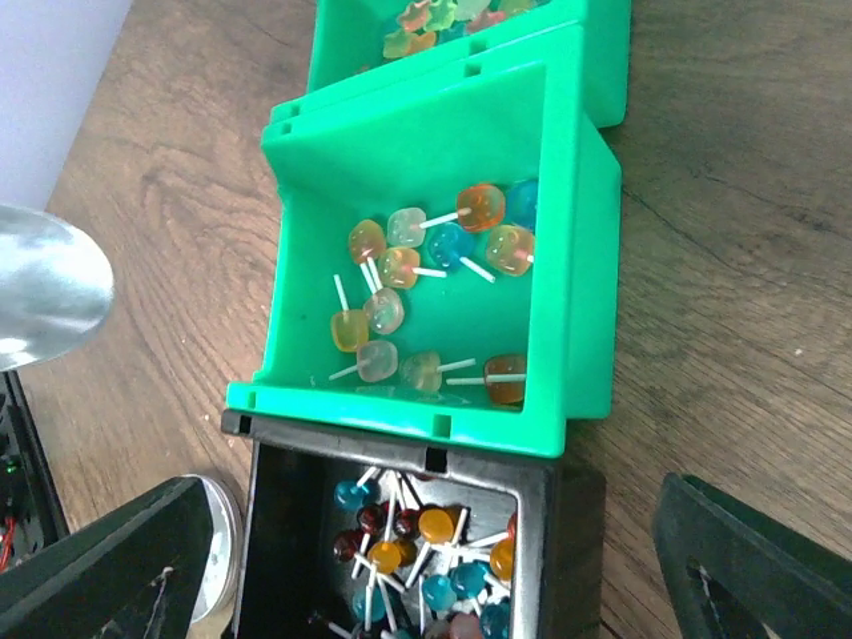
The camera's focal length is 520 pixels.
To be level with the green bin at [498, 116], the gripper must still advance 12 centimeters.
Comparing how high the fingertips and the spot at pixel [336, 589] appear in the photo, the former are higher.
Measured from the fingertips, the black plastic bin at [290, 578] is 20 centimeters away.
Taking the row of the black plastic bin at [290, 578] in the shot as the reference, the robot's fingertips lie above it.
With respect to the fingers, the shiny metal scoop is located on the left.
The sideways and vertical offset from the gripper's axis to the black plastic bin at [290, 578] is 7 centimeters to the left and 15 centimeters down.
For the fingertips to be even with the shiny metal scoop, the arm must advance 8 centimeters.
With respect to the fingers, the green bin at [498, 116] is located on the right.
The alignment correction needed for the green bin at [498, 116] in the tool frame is 2 centimeters to the right and 6 centimeters up.
